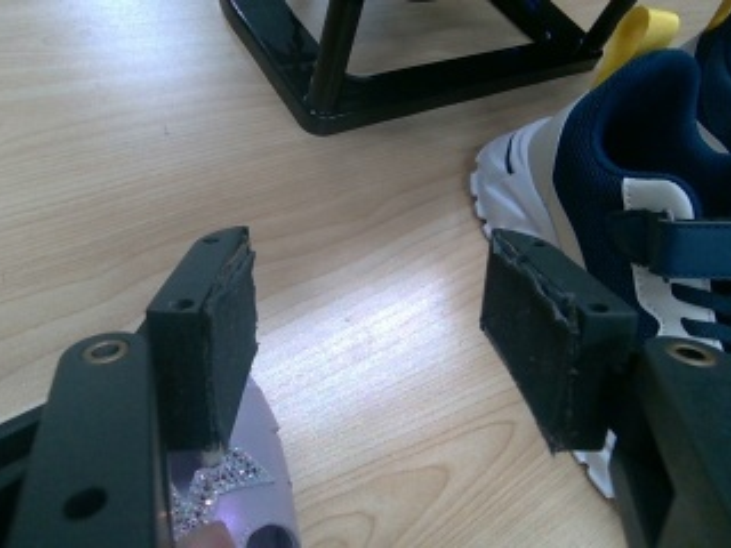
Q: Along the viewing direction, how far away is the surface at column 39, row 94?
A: The surface at column 39, row 94 sits about 24.6 cm away.
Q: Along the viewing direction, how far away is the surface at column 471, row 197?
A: The surface at column 471, row 197 sits about 28.9 cm away.
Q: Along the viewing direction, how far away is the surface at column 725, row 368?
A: The surface at column 725, row 368 sits about 7.1 cm away.
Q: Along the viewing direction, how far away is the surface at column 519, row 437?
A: The surface at column 519, row 437 sits about 21.9 cm away.
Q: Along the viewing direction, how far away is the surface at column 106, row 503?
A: The surface at column 106, row 503 sits about 4.9 cm away.
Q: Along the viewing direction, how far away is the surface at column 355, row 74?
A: The surface at column 355, row 74 sits about 32.0 cm away.
